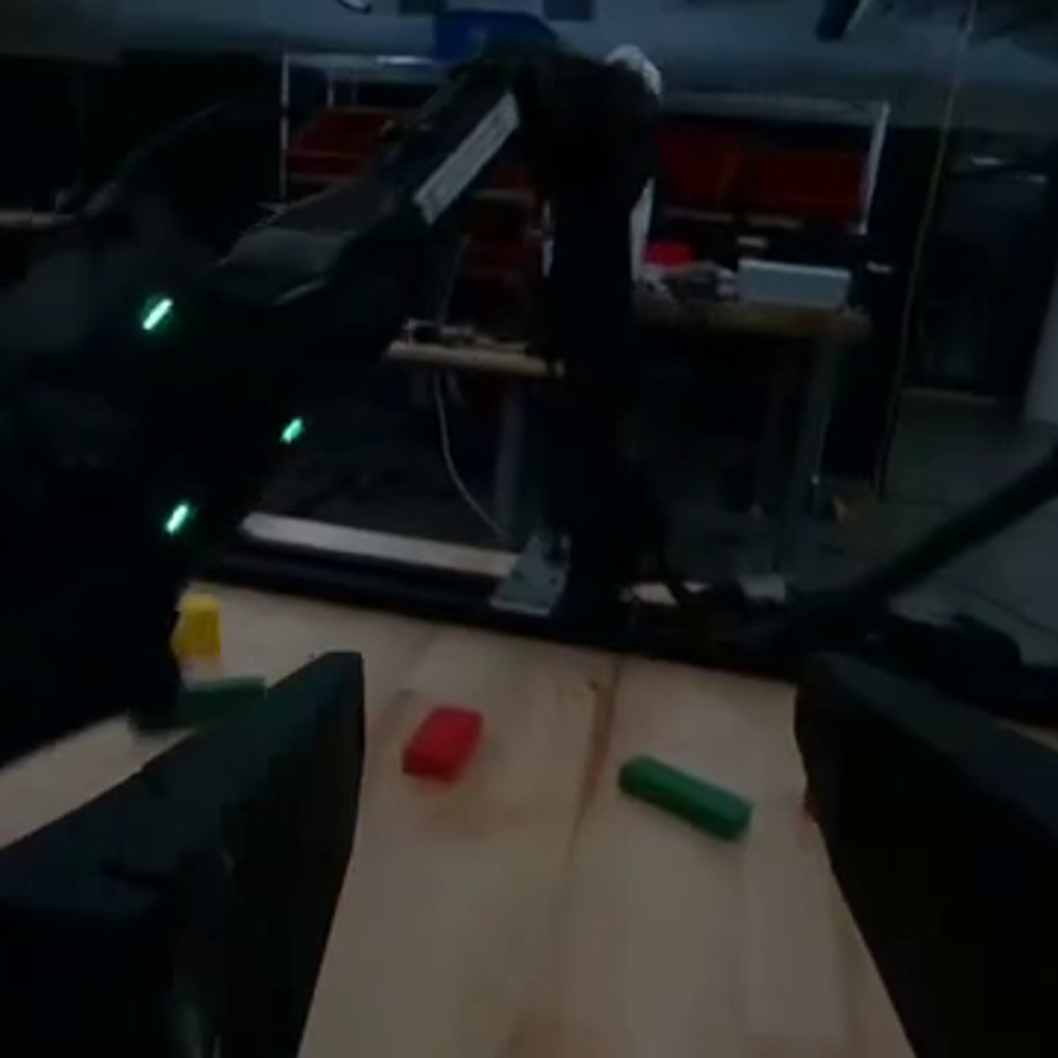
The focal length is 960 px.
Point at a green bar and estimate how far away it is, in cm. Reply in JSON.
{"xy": [674, 792], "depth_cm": 54.7}
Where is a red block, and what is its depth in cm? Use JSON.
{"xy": [439, 747], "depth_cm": 56.6}
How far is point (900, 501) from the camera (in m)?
4.043
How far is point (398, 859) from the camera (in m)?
0.486
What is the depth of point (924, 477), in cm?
436.4
